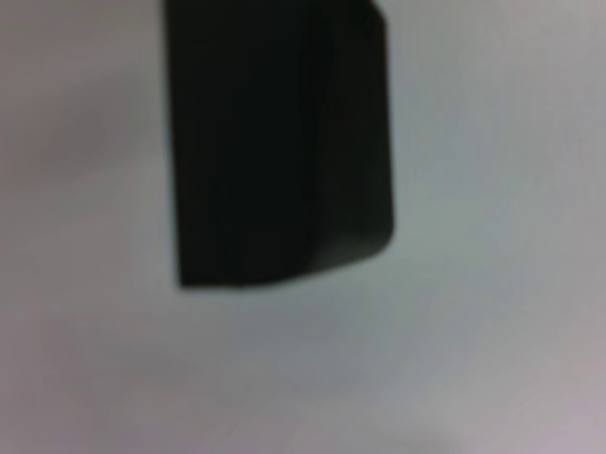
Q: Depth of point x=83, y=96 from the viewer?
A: 21.7 cm
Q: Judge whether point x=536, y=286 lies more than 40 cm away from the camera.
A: No
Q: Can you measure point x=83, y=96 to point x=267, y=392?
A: 12.8 cm
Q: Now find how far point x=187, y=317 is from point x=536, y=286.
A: 12.0 cm
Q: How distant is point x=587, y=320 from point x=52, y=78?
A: 21.0 cm
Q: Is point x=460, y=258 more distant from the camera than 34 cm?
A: No
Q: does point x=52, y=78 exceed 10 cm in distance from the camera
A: Yes
